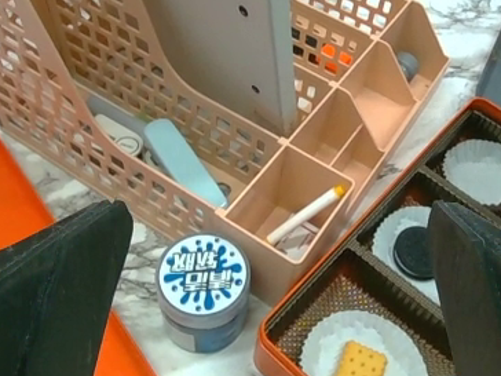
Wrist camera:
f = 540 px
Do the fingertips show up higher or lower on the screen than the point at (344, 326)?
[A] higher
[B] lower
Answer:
[A]
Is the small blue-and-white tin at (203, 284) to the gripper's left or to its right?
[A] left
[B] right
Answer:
[A]
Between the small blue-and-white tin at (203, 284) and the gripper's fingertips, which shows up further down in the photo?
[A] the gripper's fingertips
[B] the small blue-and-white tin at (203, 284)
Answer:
[B]
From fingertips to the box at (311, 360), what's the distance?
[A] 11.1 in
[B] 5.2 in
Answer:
[A]
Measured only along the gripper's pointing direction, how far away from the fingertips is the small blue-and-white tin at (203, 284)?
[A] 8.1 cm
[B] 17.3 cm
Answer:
[A]
